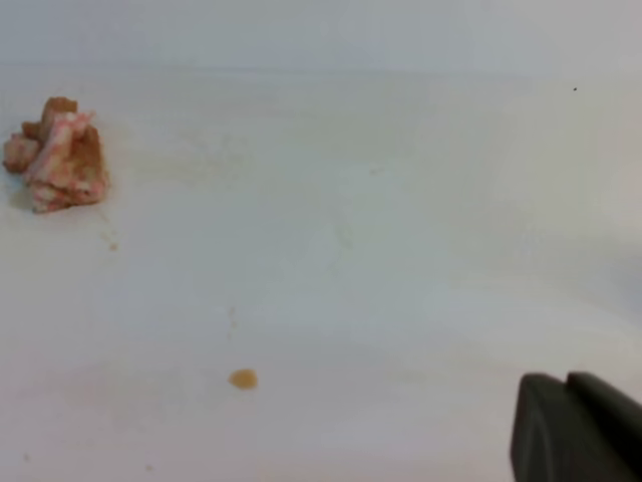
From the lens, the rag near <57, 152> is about 40.2 centimeters away.
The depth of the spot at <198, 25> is 54.3 centimeters.
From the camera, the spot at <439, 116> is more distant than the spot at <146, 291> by 16.4 centimeters.
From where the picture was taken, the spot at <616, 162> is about 47.8 centimeters away.
